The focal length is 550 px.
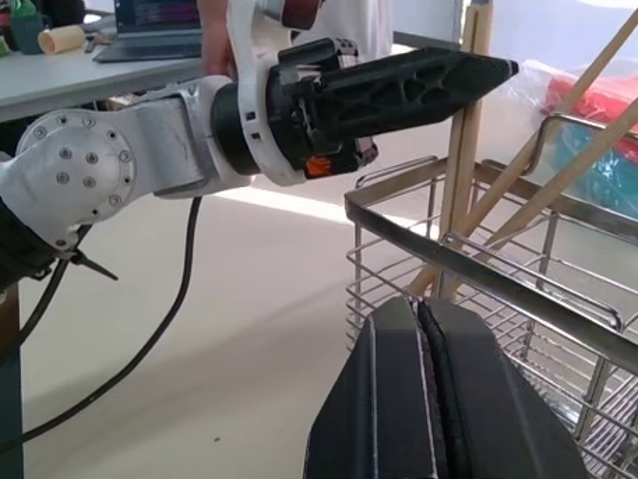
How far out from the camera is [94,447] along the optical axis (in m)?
0.327

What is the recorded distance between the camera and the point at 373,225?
9.63 inches

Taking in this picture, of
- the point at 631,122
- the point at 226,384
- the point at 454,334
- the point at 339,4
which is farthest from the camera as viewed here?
the point at 339,4

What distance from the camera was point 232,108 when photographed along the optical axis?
276 mm

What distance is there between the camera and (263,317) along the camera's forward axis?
429mm

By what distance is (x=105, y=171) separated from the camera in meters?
0.268

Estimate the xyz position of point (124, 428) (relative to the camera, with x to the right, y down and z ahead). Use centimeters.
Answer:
(-12.1, 11.8, 33.9)

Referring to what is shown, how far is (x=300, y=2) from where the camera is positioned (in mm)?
263

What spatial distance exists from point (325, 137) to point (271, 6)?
6.3cm

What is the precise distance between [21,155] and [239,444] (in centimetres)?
19.6

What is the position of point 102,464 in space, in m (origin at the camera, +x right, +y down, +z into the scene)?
(-0.127, 0.132, 0.317)

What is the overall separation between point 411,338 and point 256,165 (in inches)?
8.84

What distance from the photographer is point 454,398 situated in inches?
2.55

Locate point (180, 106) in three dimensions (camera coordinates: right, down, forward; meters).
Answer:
(-0.068, -0.065, 0.279)

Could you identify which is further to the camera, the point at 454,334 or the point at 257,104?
the point at 257,104

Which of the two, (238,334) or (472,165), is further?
(238,334)

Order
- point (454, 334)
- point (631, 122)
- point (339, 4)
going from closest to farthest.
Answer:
point (454, 334)
point (631, 122)
point (339, 4)

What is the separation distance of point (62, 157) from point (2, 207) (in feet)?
0.126

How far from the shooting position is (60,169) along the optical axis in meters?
0.260

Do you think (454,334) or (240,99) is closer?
(454,334)

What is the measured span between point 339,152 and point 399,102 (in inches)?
1.56

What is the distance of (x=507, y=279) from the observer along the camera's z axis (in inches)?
7.91

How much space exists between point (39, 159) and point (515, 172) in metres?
0.219
